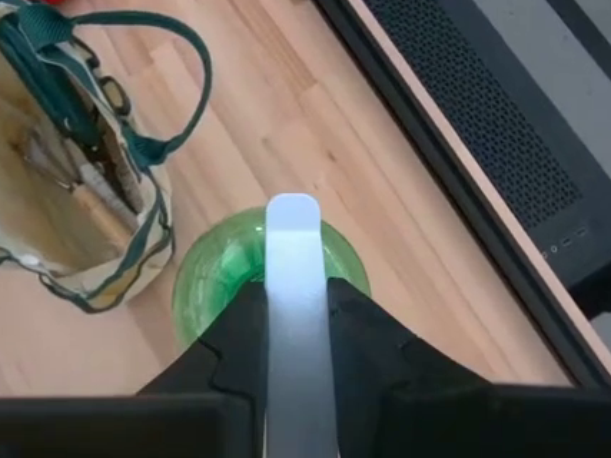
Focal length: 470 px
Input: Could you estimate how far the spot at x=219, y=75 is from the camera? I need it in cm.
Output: 41 cm
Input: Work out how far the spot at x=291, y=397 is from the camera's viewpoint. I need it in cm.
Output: 9 cm
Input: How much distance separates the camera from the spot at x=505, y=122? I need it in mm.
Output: 618 mm
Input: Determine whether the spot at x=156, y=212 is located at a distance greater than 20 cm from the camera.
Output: yep
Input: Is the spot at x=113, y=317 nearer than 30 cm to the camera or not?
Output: nope
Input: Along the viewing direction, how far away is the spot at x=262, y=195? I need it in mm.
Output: 396 mm
